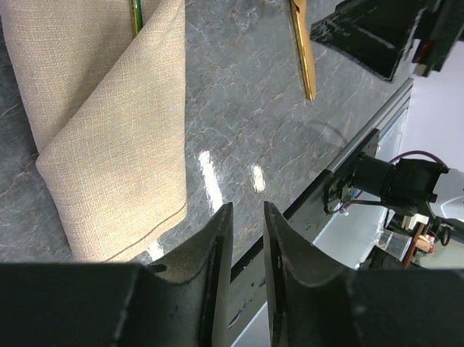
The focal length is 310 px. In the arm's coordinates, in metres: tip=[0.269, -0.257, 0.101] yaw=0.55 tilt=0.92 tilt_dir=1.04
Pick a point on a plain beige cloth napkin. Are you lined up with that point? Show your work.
Plain beige cloth napkin: at (103, 91)
Going straight down, the gripper lands at: (163, 165)
Gap right in the image ≈ -0.029 m
Gap up in the image ≈ 0.053 m
Image right, in the arm's axes = (cos(yaw), sin(yaw)) = (cos(0.55), sin(0.55)) = (0.853, 0.523)
Image up, in the arm's axes = (-sin(yaw), cos(yaw)) = (-0.523, 0.853)
Move = gap right * image right + gap up * image up = -0.029 * (0.853, 0.523) + 0.053 * (-0.523, 0.853) = (-0.052, 0.030) m
Goal = tip + move = (0.269, -0.257) + (-0.052, 0.030) = (0.217, -0.227) m
Length of the move = sqrt((-0.052)^2 + 0.030^2) = 0.060 m
Lined up (within 0.02 m)? 0.060 >= 0.02, so no
